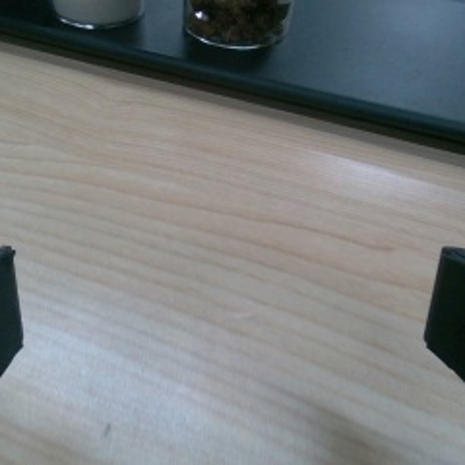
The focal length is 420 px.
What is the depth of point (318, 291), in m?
0.141
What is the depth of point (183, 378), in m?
0.120
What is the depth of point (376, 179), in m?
0.181
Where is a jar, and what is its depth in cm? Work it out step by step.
Pixel: (243, 24)
Opposite edges: (185, 25), (287, 25)
Size in the image = 287 - 185 = 102 px
Real size: about 5.9 cm
Depth = focal length * real size / size in the image = 420 * 5.9 / 102 = 24.3 cm
